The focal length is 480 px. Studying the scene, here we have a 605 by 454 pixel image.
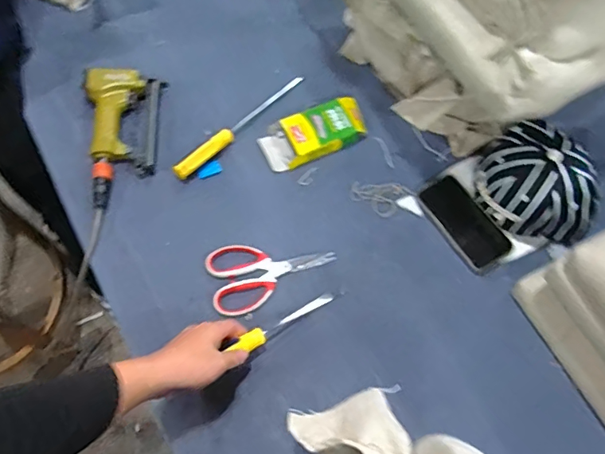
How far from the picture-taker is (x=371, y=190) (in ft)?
2.568

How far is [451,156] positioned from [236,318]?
437mm

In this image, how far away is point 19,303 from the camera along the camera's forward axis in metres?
1.489

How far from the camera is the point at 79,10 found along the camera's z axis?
951 mm

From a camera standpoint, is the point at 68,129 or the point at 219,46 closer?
the point at 68,129

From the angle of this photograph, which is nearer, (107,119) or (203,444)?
(203,444)

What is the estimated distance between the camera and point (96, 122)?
2.603ft

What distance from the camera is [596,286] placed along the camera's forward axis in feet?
1.811

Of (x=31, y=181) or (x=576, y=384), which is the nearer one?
(x=576, y=384)

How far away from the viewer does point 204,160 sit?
31.21 inches

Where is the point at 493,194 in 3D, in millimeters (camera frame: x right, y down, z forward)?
(291, -49, 729)

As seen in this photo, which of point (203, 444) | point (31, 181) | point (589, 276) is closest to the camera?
point (589, 276)

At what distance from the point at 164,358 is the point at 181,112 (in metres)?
0.467

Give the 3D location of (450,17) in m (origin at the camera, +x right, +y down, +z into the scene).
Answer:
(0.173, -0.245, 0.559)

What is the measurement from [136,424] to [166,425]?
798 mm

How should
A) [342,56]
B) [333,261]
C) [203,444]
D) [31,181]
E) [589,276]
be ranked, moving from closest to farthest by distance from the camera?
[589,276] → [203,444] → [333,261] → [342,56] → [31,181]

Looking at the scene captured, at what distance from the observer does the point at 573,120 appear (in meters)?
0.849

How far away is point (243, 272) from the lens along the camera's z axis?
723 millimetres

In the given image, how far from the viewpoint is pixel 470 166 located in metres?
0.789

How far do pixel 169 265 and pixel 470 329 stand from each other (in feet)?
1.503

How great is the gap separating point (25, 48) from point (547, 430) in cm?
109.3

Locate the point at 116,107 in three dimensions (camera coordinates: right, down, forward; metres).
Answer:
(-0.318, -0.205, 0.817)

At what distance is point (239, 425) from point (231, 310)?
158 mm
